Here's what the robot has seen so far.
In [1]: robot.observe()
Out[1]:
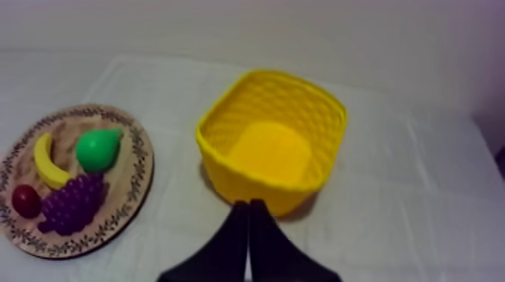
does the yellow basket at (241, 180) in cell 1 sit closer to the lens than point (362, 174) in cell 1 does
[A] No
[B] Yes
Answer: [B]
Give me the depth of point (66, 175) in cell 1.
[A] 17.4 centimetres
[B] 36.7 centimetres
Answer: [B]
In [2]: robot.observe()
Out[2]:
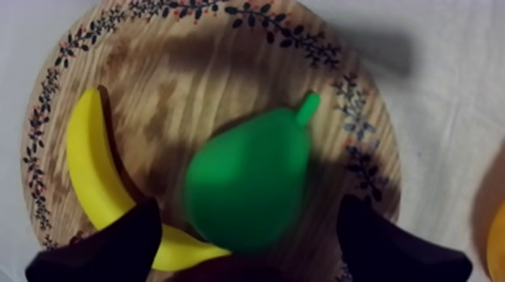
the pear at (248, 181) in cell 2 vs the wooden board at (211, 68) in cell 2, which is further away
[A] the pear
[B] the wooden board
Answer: [B]
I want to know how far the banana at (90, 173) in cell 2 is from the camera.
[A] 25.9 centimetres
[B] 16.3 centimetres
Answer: [B]
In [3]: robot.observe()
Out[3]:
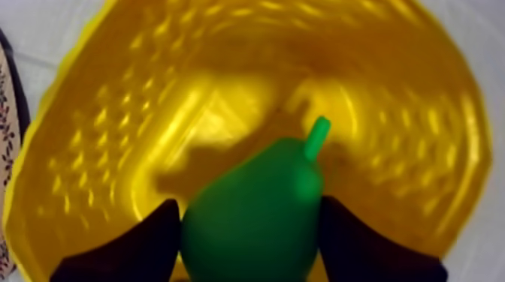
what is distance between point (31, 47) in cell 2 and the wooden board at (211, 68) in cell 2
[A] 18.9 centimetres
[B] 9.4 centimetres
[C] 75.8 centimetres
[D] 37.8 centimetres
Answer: [A]
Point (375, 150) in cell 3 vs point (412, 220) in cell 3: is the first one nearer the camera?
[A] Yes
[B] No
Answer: [B]
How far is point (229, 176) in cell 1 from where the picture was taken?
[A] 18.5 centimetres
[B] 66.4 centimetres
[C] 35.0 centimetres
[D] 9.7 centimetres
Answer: [C]
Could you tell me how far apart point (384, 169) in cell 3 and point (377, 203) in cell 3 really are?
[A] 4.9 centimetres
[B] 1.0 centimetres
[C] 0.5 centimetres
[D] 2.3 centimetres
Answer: [D]
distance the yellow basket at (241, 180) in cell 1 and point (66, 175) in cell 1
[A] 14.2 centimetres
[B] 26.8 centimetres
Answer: [B]
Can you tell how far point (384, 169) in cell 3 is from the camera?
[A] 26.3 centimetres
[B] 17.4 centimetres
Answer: [B]
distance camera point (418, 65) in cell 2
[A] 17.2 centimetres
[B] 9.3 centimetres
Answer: [A]
